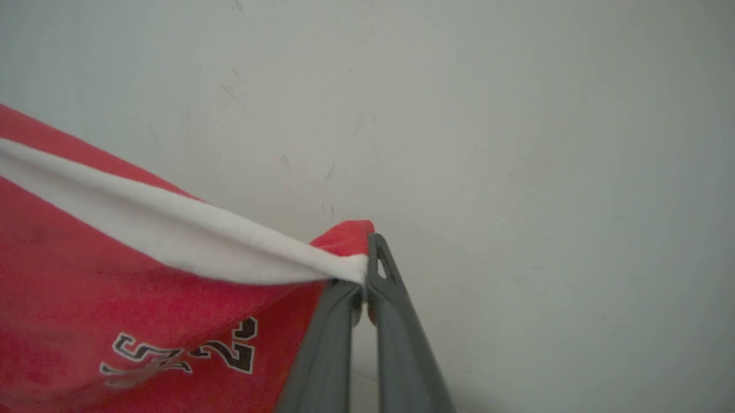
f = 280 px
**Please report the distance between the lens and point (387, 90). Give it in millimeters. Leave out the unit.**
318

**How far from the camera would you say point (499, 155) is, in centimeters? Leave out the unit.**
32.0

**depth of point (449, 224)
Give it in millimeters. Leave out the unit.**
368

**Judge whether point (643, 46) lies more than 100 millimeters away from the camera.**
Yes.

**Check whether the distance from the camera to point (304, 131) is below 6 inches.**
No.

